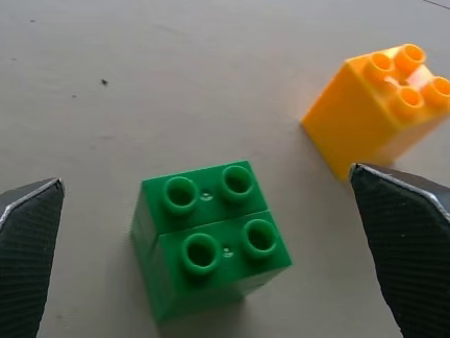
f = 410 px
Edge to edge, how wide is the yellow cube at 378,113?
50 mm.

how far away is the green cube at 209,239 from the camera in this shot
104 mm.

I'd like the distance from the camera to the yellow cube at 378,113.
145 mm.

